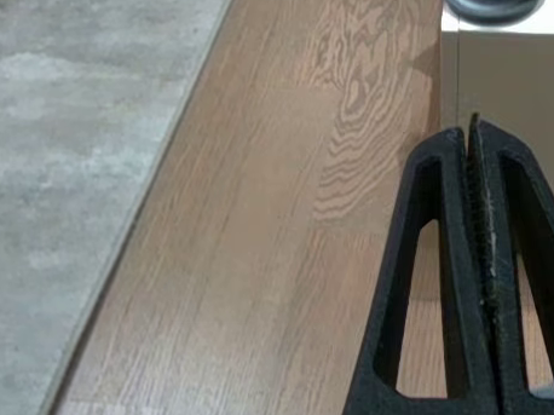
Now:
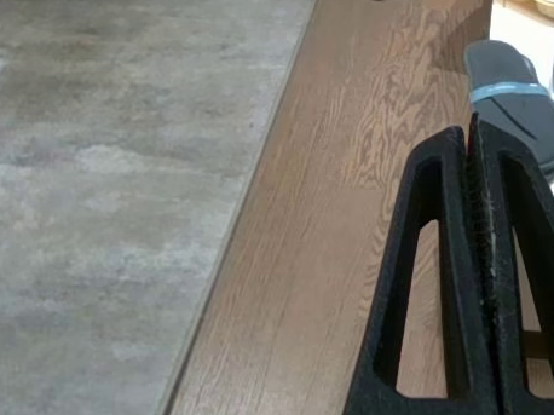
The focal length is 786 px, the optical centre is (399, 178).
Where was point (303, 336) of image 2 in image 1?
[249, 241]
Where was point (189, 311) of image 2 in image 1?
[119, 217]
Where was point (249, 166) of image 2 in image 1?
[192, 70]
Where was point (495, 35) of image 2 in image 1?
out of view
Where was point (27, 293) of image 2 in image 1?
out of view
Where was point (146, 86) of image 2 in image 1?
out of view
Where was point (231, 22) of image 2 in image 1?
out of view
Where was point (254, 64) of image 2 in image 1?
out of view
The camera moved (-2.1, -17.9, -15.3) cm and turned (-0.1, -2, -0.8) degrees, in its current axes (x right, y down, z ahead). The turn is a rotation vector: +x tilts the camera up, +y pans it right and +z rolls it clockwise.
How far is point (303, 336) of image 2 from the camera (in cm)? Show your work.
Match in image 1: (249, 241)
Lens distortion: small
Without the rotation = (249, 241) rotated by (0.1, 2, 0.8) degrees = (276, 237)
Shift in y = 237 − 336 = -99 px
Pixels from centre = 237 − 178 = 59 px
Depth = (focal length × move down − pixels from centre × move ahead) / shift = (786 × (-17.9) − 59 × (-15.3)) / (-99) = (-14069.4 − (-902.7)) / (-99) = -13166.7 / (-99) = 133.0 cm
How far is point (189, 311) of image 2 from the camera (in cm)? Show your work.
Match in image 1: (119, 217)
Lens distortion: small
Without the rotation = (119, 217) rotated by (0.1, 2, 0.8) degrees = (149, 211)
Shift in y = 211 − 311 = -100 px
Pixels from centre = 211 − 178 = 33 px
Depth = (focal length × move down − pixels from centre × move ahead) / shift = (786 × (-17.9) − 33 × (-15.3)) / (-100) = (-14069.4 − (-504.9)) / (-100) = -13564.5 / (-100) = 135.6 cm
